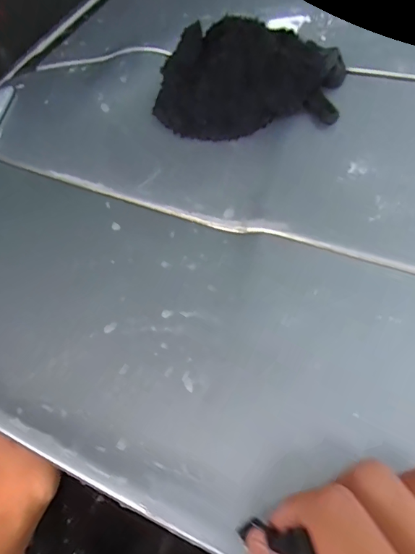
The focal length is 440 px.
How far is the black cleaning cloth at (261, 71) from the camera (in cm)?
35.1
